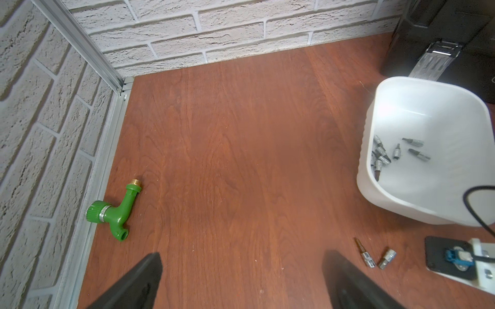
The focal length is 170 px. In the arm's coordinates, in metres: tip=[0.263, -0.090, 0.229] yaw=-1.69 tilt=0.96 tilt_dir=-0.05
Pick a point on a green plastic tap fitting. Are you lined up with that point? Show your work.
Green plastic tap fitting: at (118, 211)
Spot straight below the gripper: (256, 256)
Gap right in the image ≈ -0.257 m
Gap up in the image ≈ 0.070 m
Image right, in the arm's axes = (cos(yaw), sin(yaw)) = (cos(-1.69), sin(-1.69)) = (-0.119, -0.993)
Image up, in the arm's axes = (-sin(yaw), cos(yaw)) = (0.993, -0.119)
Move = gap right × image right + gap up × image up = -0.257 × (-0.119, -0.993) + 0.070 × (0.993, -0.119) = (0.100, 0.247) m
Goal = tip + move = (0.263, -0.090) + (0.100, 0.247) = (0.363, 0.157) m
Length of the move = √(0.100² + 0.247²) = 0.266 m
Lined up (within 0.02 m)? 0.266 ≥ 0.02, so no
